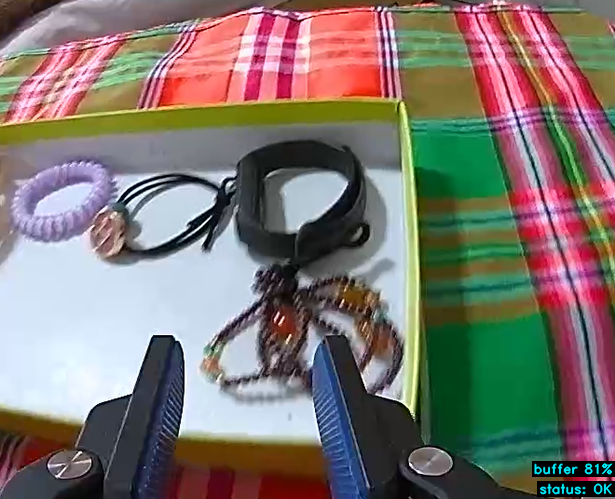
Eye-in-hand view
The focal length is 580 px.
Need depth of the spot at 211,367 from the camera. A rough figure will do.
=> 19 cm from the camera.
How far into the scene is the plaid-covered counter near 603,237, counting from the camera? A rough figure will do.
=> Its depth is about 21 cm.
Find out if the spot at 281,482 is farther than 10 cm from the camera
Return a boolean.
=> true
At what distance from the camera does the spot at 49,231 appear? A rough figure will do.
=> Its depth is about 24 cm.
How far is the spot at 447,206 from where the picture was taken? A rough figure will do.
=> Close to 24 cm.
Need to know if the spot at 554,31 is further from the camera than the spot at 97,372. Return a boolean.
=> true
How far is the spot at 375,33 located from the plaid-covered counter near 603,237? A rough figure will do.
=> Just about 19 cm.
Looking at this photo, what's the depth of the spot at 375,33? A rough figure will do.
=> It's about 33 cm away.
